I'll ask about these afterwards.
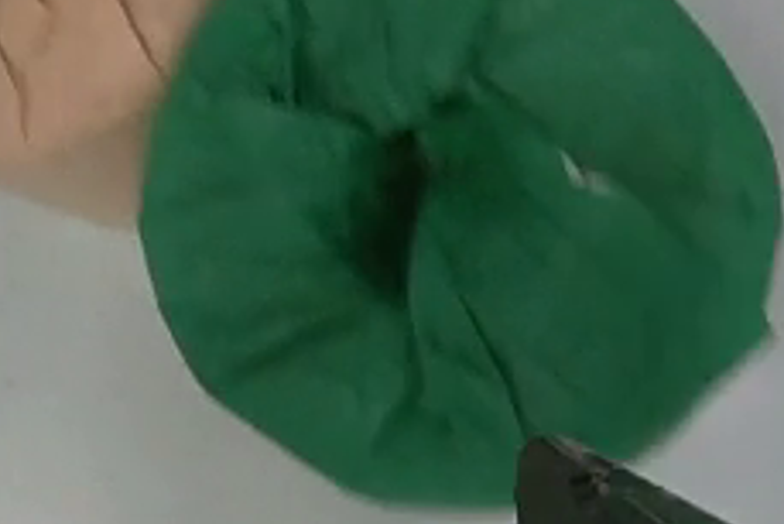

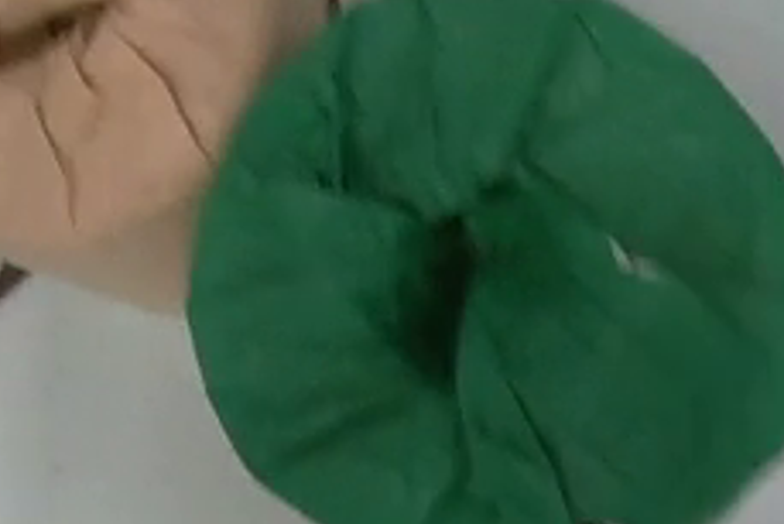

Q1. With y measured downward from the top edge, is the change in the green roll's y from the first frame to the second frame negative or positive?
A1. Positive.

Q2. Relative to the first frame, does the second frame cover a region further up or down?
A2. Up.

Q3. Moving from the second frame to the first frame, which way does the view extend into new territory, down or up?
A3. Down.

